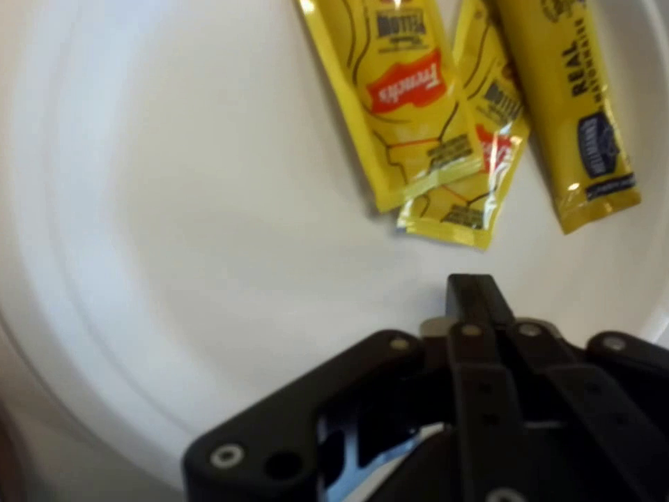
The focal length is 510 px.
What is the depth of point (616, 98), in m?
0.180
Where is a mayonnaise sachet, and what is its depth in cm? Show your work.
Position in the image: (570, 111)
Endpoints: (530, 116), (608, 93)
Span in pixels = √((608 - 530)² + (116 - 93)²) = 81 px
True span ≈ 2.6 cm
Depth = focal length · true span / span in pixels = 510 · 2.6 / 81 = 16.4 cm
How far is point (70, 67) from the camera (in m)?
0.132
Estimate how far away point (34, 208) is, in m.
0.140
